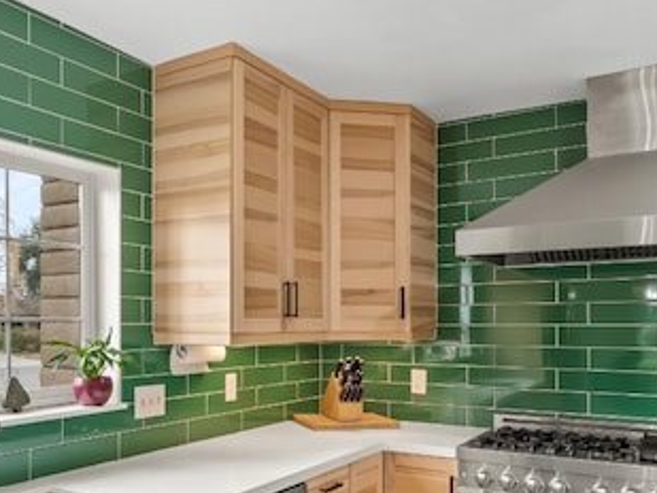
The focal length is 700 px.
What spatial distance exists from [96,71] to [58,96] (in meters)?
0.21

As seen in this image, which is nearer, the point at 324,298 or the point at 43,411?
the point at 43,411

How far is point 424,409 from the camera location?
341 centimetres

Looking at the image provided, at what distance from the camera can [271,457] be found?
2.39 m

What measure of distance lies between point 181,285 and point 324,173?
895 millimetres

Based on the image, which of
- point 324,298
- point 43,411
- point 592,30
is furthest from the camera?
point 324,298

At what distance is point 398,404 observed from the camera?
3476mm

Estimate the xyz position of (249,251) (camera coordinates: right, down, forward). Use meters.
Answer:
(-0.29, 0.02, 2.52)

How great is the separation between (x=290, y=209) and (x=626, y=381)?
1572 millimetres

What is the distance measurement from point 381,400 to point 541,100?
1.54m

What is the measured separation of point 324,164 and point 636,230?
122 centimetres

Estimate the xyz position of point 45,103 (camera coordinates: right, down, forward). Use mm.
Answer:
(-899, -453, 2167)

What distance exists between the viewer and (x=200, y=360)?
8.82ft

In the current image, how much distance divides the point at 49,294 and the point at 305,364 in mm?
1538

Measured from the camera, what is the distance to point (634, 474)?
247 cm

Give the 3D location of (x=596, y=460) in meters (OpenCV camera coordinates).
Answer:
(0.93, 0.76, 2.54)

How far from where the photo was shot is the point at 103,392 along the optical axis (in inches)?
88.1

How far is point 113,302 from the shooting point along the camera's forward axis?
2392 mm

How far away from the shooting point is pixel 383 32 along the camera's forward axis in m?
2.49

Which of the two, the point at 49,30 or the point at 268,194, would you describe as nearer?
the point at 49,30

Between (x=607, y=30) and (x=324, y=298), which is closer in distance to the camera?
(x=607, y=30)

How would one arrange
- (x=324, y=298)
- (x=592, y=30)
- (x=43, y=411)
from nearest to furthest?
(x=43, y=411) → (x=592, y=30) → (x=324, y=298)

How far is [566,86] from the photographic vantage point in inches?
121
